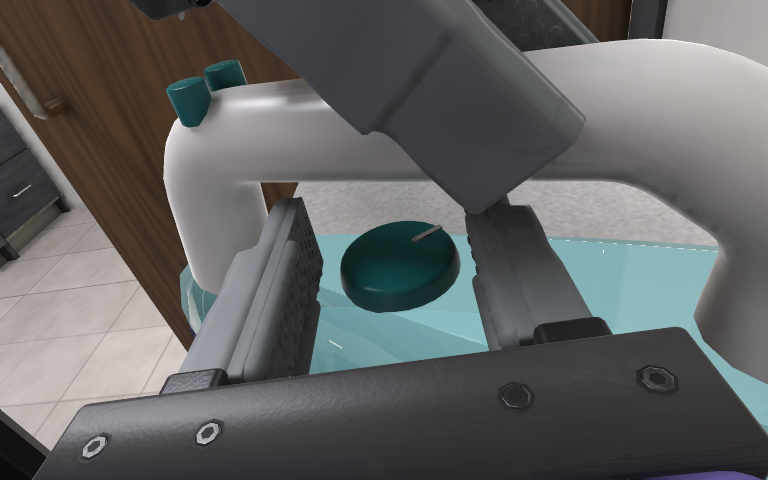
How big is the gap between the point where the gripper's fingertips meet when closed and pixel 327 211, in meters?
0.199

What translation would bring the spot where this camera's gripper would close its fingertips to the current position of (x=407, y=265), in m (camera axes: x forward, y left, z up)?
(-0.009, -0.006, -0.016)

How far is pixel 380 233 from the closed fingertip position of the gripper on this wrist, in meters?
0.010

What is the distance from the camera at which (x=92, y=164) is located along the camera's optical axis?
85.4cm

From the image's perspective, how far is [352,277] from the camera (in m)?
0.145

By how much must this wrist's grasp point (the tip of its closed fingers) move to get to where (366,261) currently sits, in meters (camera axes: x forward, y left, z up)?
(-0.003, 0.007, -0.015)

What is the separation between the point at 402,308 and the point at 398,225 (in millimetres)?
37

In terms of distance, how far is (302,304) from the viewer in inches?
5.05

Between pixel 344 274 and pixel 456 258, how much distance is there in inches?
1.47

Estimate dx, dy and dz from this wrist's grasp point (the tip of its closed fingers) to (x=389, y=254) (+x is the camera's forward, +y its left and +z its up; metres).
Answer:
(-0.002, -0.001, -0.012)

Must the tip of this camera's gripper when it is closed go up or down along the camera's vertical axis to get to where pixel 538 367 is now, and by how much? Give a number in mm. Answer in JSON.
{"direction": "down", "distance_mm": 25}

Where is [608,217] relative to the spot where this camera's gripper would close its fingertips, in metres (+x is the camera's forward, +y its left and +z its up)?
(0.121, -0.137, 0.006)

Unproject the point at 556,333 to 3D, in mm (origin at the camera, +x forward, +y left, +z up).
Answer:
(77, -30, -16)

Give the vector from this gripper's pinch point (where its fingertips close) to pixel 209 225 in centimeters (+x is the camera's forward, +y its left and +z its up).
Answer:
(1.1, 6.6, -0.2)

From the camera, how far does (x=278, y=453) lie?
5.9cm

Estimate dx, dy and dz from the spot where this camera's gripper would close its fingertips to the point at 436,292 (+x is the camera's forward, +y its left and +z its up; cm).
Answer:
(-1.4, -1.5, -2.4)

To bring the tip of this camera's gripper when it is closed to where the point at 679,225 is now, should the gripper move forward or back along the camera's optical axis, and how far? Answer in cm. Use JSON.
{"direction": "forward", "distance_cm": 10.3}

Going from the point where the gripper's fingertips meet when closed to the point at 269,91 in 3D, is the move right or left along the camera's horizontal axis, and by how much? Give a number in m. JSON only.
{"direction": "left", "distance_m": 0.034}

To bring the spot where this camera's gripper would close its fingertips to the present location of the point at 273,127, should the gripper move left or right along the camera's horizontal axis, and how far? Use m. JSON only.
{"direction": "left", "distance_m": 0.032}

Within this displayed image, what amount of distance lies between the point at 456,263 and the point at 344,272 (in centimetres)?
3.7
